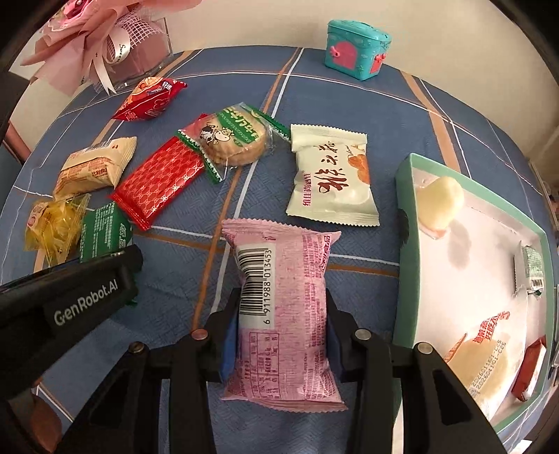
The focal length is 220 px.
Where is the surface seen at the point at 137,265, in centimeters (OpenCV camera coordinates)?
(-9.6, 1.7, 12.3)

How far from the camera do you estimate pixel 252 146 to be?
5.79 inches

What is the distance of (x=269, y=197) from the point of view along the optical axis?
153 mm

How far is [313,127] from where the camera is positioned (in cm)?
16.3

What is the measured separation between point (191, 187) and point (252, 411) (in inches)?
6.49

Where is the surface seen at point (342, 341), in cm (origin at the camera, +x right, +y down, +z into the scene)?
(2.4, 3.9, 7.3)

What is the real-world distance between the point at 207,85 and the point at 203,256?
0.761ft

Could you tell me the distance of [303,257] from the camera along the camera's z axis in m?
0.100

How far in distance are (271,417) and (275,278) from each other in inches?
3.59

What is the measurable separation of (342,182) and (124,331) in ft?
0.609

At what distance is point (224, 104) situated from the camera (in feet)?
0.639

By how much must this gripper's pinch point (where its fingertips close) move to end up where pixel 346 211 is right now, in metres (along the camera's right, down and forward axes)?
(0.044, -0.056, 0.009)

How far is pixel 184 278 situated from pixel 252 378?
0.265ft

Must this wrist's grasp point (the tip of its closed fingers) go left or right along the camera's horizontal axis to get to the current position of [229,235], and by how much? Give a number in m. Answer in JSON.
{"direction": "left", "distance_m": 0.027}

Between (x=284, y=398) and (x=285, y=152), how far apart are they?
0.560ft

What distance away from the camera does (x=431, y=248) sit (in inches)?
5.39

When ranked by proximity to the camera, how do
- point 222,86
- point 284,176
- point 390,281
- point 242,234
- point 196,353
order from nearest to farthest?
1. point 196,353
2. point 242,234
3. point 390,281
4. point 284,176
5. point 222,86

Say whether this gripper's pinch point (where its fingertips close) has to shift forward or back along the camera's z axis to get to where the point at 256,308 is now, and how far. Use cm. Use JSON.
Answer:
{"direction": "back", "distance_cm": 3.8}

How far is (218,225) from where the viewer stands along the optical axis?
144mm

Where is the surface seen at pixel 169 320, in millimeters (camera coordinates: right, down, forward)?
(-70, 52, 119)

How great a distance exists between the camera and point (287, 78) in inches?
8.52

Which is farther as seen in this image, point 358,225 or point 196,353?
point 358,225

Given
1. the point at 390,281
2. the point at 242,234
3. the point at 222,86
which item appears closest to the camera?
the point at 242,234

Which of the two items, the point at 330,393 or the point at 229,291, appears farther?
the point at 229,291

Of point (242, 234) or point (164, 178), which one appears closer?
point (242, 234)

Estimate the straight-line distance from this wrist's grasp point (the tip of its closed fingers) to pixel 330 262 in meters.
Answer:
0.039

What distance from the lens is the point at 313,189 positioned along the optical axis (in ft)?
0.443
